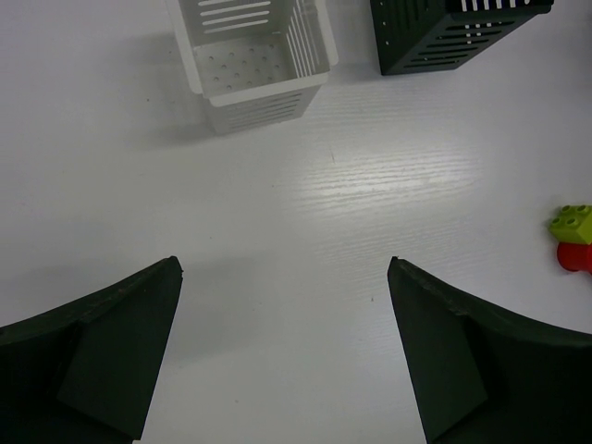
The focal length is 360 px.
Measured along the camera's axes, the move that sends the yellow-green lego near column 570, row 227 to where the black bin near column 424, row 36 is comes to 163 millimeters left, 131 millimeters up and 84 millimeters back.
In the image, the yellow-green lego near column 570, row 227 is, relative to the white bin near column 257, row 57, on the right.
Sliding the yellow-green lego near column 570, row 227 over to the white bin near column 257, row 57 would move it in the image in this vertical direction: up.
